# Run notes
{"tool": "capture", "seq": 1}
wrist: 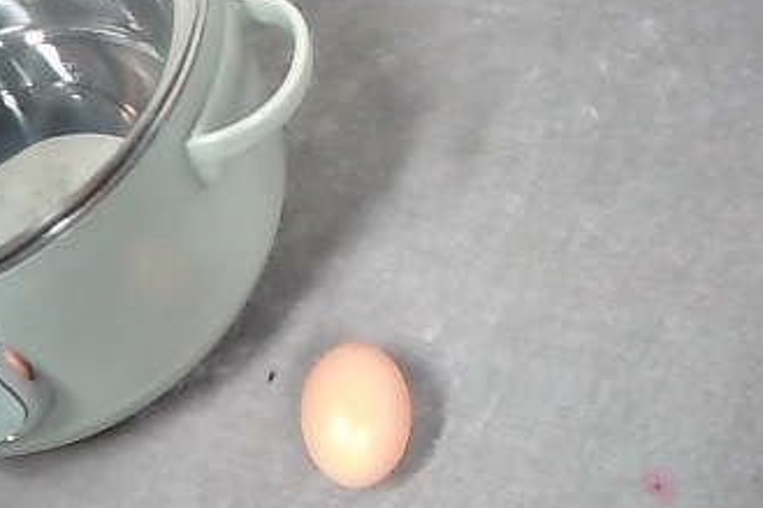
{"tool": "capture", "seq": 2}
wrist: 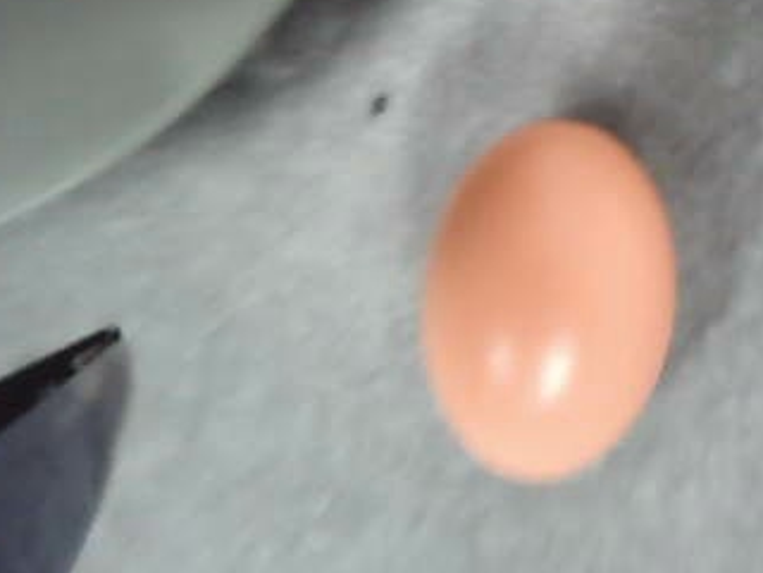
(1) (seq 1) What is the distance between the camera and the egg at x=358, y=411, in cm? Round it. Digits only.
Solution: 39
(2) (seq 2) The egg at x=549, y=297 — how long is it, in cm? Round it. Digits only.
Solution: 6
